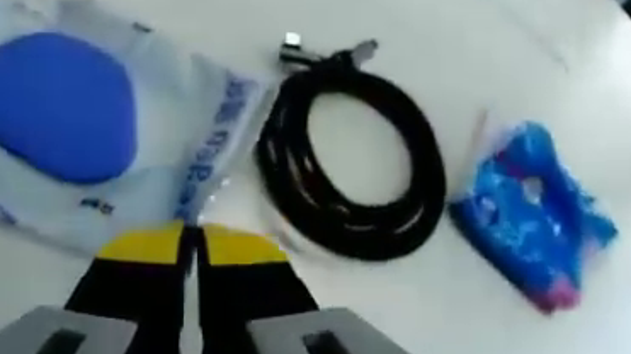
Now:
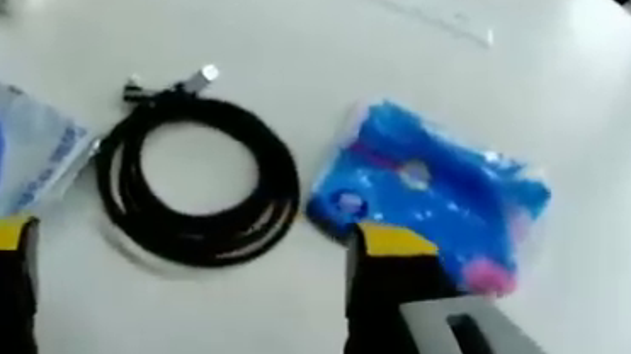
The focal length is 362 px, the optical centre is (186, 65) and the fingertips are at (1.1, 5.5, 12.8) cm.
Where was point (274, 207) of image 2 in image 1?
[425, 204]
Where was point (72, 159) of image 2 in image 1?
[247, 120]
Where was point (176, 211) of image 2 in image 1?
[346, 198]
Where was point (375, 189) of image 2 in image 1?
[505, 198]
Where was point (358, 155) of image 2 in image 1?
[499, 164]
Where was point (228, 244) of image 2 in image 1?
[391, 240]
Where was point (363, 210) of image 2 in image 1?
[495, 216]
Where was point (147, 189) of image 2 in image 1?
[317, 168]
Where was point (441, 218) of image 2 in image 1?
[543, 234]
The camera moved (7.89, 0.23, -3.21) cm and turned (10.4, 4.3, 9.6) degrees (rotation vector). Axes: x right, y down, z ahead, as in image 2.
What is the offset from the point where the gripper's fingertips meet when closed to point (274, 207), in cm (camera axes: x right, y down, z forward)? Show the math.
Same point in image 1: (425, 204)
Lens distortion: too large to triangulate
Estimated depth ~ 17.1 cm
Right of the camera ~ 4.5 cm
Down from the camera ~ 7.2 cm
Offset = (right, down, depth) - fingertips = (4.5, 7.2, 17.1) - (1.1, 5.5, 12.8) = (3.4, 1.7, 4.3) cm
Would closing now pinch that exact spot? no
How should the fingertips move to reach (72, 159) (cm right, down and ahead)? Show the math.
Same point in image 1: (247, 120)
Lens distortion: small
Corrected for the turn = (247, 120) rotated by (-10.4, -4.3, -9.6) degrees = (236, 179)
Shift in x = 236 - 72 = 164 px
Pixels from centre = 236 - 186 = 50 px
Depth = (focal length * move right - pixels from centre * move ahead) / shift = (362 * 7.89 - 50 * (-3.21)) / 164 = (2856.18 - (-160.5)) / 164 = 3016.68 / 164 = 18.4 cm
Right of the camera ~ -6.2 cm
Down from the camera ~ 5.1 cm
Offset = (right, down, depth) - fingertips = (-6.2, 5.1, 18.4) - (1.1, 5.5, 12.8) = (-7.3, -0.4, 5.6) cm
Would closing now pinch that exact spot? no
